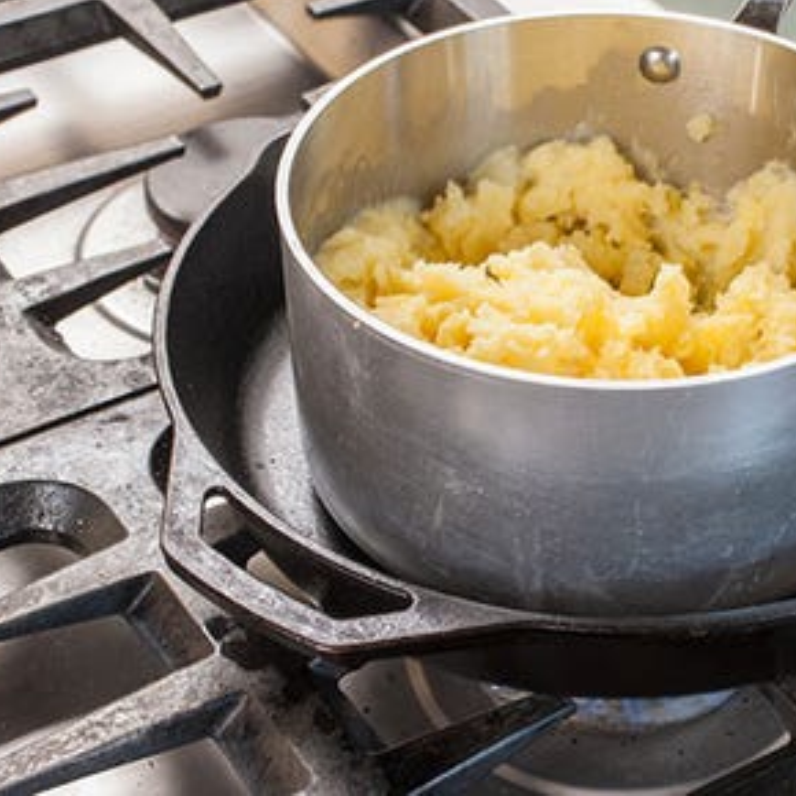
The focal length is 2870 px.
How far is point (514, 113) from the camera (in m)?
0.974
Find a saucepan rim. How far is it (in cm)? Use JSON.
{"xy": [610, 385], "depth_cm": 79.0}
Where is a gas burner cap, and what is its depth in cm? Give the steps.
Position in the image: (207, 168)
Edge pixels: (152, 215), (289, 119)
Span in the image = sqrt((289 - 152)^2 + (215 - 119)^2) = 167 px
Actual span: about 6.3 cm
Distance = focal length * actual span / span in the image = 2870 * 6.3 / 167 = 108.3 cm
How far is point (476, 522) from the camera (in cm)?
82.8
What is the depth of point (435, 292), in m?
0.895
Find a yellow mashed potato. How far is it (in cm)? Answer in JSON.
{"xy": [597, 270], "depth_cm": 96.6}
